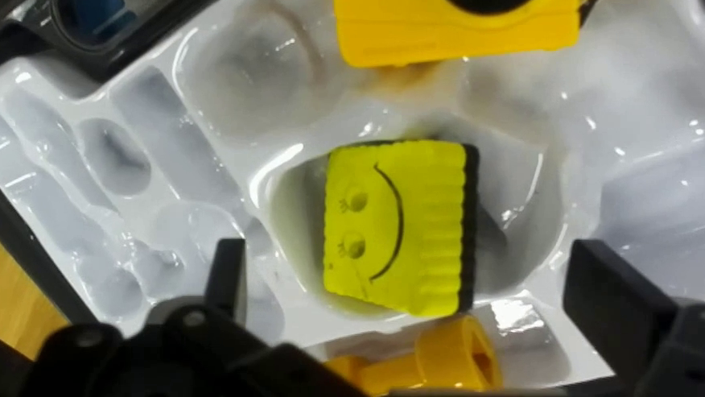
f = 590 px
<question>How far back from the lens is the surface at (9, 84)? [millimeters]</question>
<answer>It's 191 millimeters away.</answer>
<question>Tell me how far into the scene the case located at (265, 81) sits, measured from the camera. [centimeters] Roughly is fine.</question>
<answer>The case located at (265, 81) sits about 18 centimeters away.</answer>
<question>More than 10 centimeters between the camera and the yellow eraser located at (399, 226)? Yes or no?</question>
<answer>yes</answer>
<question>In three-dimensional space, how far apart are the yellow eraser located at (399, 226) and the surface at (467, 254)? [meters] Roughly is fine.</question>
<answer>Around 0.02 meters.</answer>
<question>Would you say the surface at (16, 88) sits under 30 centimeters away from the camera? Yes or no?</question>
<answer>yes</answer>
